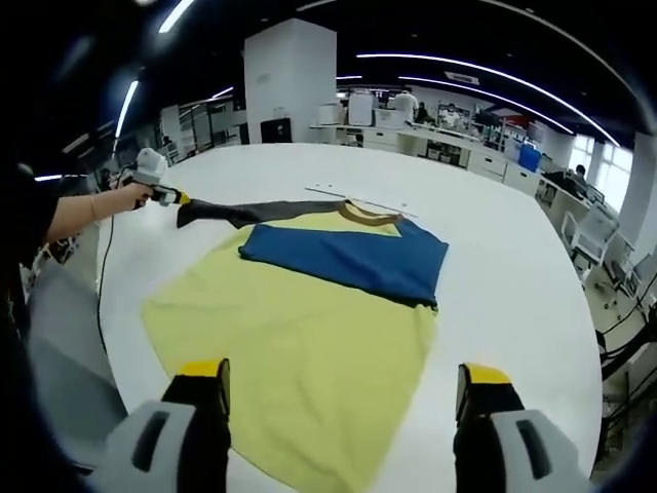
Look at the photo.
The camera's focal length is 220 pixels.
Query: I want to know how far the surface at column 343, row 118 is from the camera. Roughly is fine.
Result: 222 centimetres.
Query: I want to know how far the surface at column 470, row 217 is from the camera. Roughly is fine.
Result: 43 centimetres.
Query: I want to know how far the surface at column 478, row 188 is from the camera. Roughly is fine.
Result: 61 centimetres.
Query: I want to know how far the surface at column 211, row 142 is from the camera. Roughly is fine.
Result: 462 centimetres.
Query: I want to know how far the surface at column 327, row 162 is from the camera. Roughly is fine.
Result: 74 centimetres.
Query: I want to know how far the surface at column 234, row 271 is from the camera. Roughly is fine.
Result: 29 centimetres.
